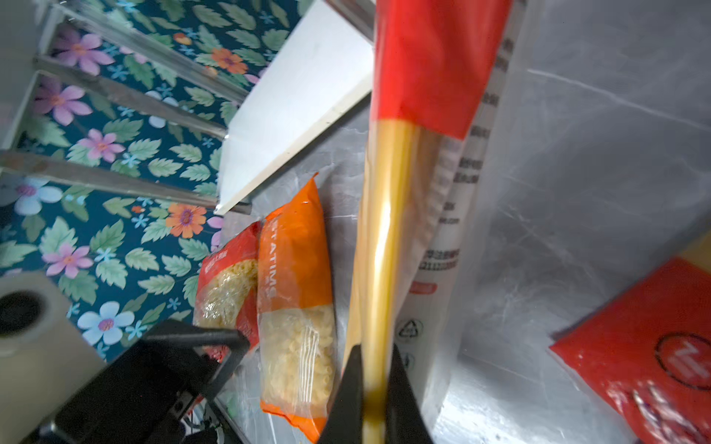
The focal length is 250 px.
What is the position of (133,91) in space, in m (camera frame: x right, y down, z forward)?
(-0.438, -0.211, 0.453)

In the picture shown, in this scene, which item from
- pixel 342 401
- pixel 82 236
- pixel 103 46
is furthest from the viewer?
pixel 103 46

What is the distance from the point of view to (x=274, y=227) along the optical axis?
1.129ft

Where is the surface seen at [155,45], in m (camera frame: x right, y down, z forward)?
(-0.558, -0.407, 0.636)

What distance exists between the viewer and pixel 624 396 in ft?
0.402

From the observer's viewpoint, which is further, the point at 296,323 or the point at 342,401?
the point at 296,323

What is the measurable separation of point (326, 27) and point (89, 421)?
1.284 ft

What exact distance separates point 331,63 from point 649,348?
1.104ft

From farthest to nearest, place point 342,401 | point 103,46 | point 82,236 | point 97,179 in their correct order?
1. point 103,46
2. point 82,236
3. point 97,179
4. point 342,401

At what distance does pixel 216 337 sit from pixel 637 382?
23.1 centimetres

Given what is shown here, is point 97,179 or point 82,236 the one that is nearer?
point 97,179

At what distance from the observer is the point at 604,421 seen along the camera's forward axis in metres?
0.139

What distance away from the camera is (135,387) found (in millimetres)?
164

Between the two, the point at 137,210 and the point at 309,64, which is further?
the point at 137,210

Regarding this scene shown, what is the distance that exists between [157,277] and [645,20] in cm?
91.0

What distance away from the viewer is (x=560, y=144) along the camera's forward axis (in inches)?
6.94

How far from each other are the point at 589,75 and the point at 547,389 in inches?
7.85

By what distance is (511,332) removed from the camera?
176 millimetres

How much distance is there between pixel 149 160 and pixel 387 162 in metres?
0.828

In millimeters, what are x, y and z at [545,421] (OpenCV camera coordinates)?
(108, 122, 155)

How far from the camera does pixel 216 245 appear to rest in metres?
0.737

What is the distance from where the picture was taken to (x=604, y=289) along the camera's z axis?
0.485 ft

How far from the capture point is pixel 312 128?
0.300 metres
